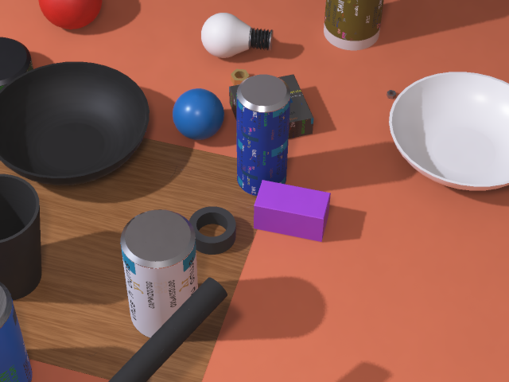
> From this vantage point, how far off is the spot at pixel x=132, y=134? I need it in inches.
45.3 inches from the camera.
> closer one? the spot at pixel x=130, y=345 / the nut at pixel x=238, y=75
Looks like the spot at pixel x=130, y=345.
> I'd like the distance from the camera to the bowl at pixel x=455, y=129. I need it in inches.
46.5 inches, roughly.
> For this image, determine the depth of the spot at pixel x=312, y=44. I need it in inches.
Around 50.3 inches.
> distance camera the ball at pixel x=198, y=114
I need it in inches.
Approximately 44.4 inches.
